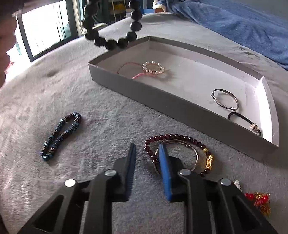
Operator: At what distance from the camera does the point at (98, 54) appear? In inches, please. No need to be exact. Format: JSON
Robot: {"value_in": 12}
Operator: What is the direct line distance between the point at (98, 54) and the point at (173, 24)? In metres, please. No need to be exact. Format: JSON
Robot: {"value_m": 0.51}
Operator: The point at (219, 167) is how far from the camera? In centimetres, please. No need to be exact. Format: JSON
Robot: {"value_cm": 12}
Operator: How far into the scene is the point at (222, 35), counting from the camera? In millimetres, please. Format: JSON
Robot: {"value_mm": 617}
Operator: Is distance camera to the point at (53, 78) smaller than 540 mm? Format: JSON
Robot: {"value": true}
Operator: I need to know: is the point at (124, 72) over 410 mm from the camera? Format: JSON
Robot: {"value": false}
